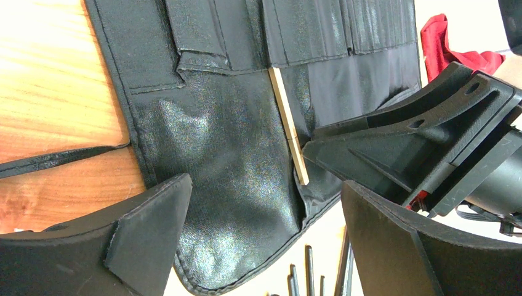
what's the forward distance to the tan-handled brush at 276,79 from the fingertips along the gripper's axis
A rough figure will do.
Estimated 0.08 m.

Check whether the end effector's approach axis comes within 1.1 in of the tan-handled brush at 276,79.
Yes

